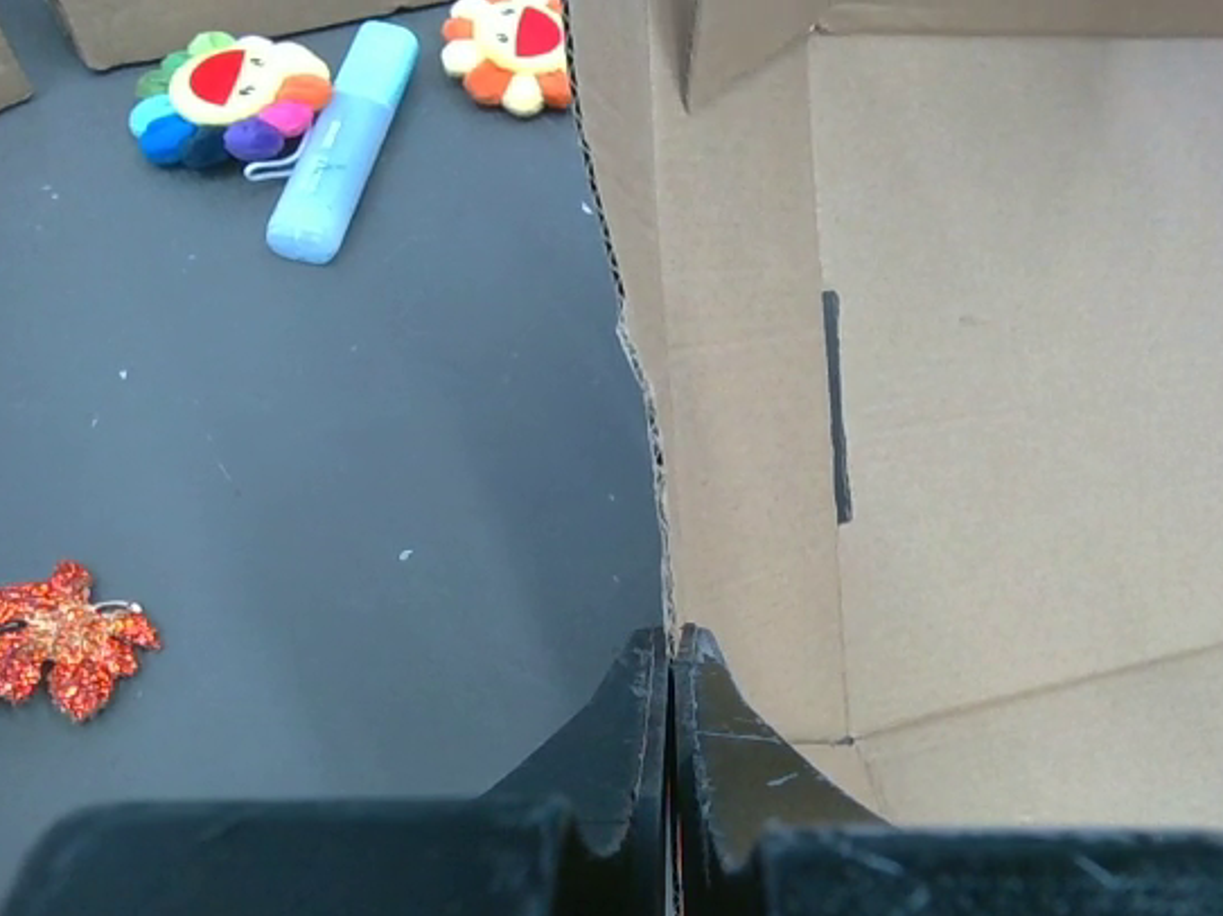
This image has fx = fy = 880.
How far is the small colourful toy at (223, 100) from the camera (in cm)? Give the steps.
Real size ≈ 6.7 cm
Endpoints: (138, 100), (328, 100)
Apparent size = 328 − 138 = 190 px
Distance = focal length × real size ÷ apparent size = 880 × 6.7 ÷ 190 = 31.0 cm
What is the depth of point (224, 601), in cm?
23.6
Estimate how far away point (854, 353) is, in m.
0.214
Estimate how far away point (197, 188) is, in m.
0.307
